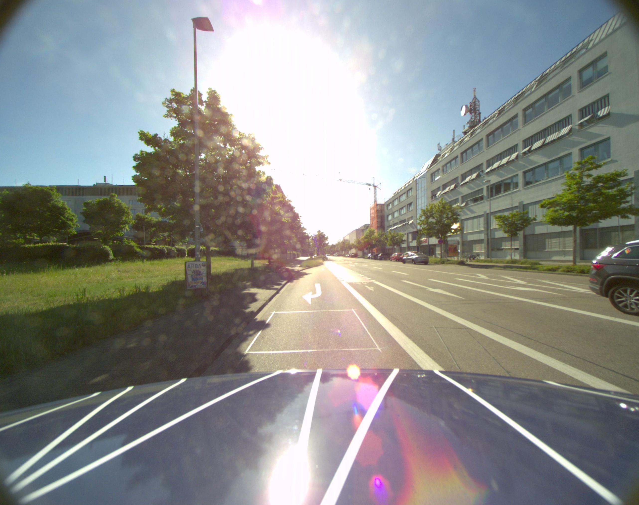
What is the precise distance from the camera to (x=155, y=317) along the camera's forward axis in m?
5.34

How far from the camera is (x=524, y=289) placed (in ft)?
29.9

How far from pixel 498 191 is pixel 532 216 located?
8189mm

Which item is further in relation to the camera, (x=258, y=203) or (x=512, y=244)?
(x=512, y=244)

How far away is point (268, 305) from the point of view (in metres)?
7.41

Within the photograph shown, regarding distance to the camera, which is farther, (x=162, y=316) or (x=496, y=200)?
(x=496, y=200)

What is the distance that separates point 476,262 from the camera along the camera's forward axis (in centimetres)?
2768

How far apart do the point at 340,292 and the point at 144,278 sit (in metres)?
13.5

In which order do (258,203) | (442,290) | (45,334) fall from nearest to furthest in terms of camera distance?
(45,334) < (442,290) < (258,203)

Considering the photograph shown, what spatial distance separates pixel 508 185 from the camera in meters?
30.9

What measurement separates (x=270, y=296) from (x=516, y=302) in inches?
318

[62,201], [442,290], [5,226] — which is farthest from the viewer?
[62,201]

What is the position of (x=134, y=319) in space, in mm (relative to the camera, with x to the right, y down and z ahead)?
(-4020, 1449, 4916)

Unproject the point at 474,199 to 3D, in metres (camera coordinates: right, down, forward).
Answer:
(23.30, -7.89, 34.07)

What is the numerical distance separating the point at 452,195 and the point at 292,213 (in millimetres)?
29237

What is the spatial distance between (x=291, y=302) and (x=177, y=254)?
33072 mm

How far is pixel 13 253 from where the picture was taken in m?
21.9

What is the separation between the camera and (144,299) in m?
7.73

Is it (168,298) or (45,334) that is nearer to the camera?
(45,334)

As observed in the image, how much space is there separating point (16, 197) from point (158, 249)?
13.2 meters

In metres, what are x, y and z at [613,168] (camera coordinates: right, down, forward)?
(23.37, -6.66, 18.02)

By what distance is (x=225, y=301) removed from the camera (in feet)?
24.7

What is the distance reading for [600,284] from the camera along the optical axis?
535 centimetres
